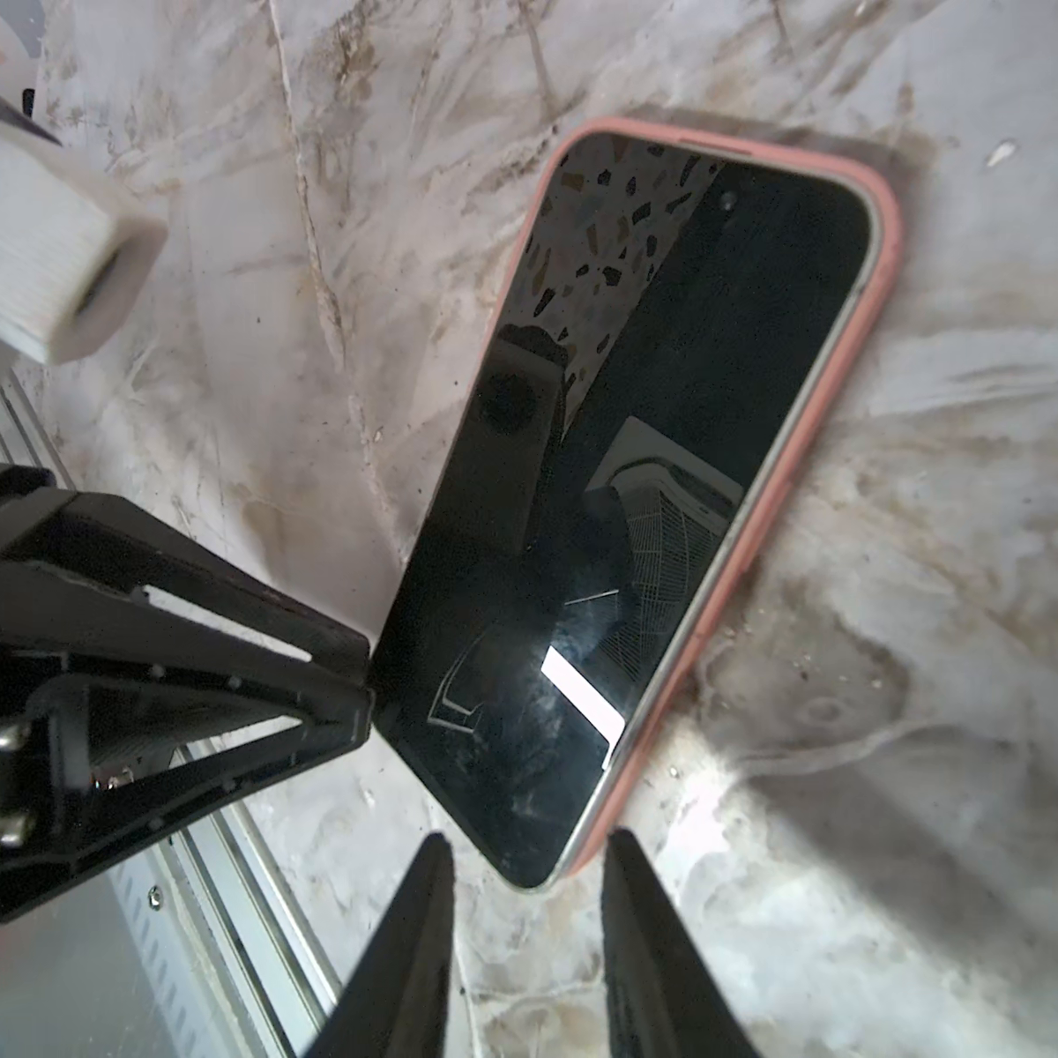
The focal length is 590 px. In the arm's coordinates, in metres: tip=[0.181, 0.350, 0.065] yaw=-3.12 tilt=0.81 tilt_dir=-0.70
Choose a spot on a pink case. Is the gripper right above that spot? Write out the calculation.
Pink case: pixel (886, 249)
Spot straight below the gripper: (648, 777)
Offset right in the picture ≈ 0.048 m
Offset up in the picture ≈ 0.092 m
Picture right, in the arm's axes = (cos(yaw), sin(yaw)) = (cos(-3.12), sin(-3.12)) = (-1.000, -0.022)
Picture up, in the arm's axes = (-sin(yaw), cos(yaw)) = (0.022, -1.000)
Move = offset right × picture right + offset up × picture up = 0.048 × (-1.000, -0.022) + 0.092 × (0.022, -1.000) = (-0.046, -0.093) m
Goal = tip + move = (0.181, 0.350) + (-0.046, -0.093) = (0.135, 0.257) m
Distance to move = √((-0.046)² + (-0.093)²) = 0.104 m
Lined up (within 0.02 m)? 0.104 ≥ 0.02, so no
